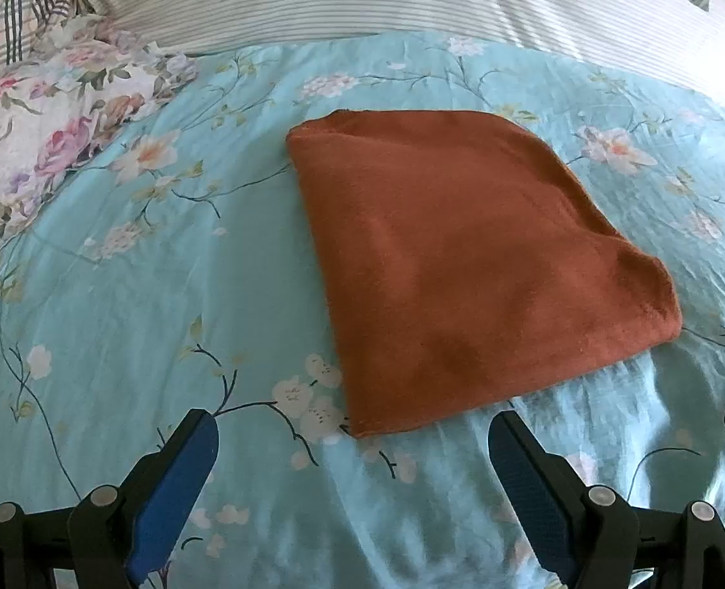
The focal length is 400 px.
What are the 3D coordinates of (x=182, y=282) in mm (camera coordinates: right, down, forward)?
(-129, -9, 265)

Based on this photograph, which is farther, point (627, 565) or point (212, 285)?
point (212, 285)

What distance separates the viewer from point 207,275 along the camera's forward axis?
26.9 centimetres

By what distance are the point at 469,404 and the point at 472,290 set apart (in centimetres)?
6.5

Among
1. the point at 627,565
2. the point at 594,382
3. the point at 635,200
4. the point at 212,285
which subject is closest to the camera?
the point at 627,565

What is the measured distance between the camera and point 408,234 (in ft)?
0.79

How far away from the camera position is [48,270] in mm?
280

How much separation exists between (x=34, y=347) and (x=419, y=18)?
2.081 feet

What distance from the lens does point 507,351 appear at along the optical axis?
0.19m

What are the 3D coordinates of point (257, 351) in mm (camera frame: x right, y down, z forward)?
(-62, 33, 227)

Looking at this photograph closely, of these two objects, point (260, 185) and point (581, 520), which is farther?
point (260, 185)

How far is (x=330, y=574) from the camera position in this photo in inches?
5.96

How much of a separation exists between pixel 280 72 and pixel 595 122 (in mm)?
416

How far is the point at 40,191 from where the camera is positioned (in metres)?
0.34

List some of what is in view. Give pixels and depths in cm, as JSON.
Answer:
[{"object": "floral pillow", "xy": [40, 132], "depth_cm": 33.0}, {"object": "light blue floral sheet", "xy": [136, 294], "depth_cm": 26.0}, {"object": "rust-orange cloth", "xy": [462, 260], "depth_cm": 22.7}]

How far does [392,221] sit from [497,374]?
11.8 centimetres

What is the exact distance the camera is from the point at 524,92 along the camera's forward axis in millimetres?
443

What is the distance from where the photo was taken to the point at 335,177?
28.0cm
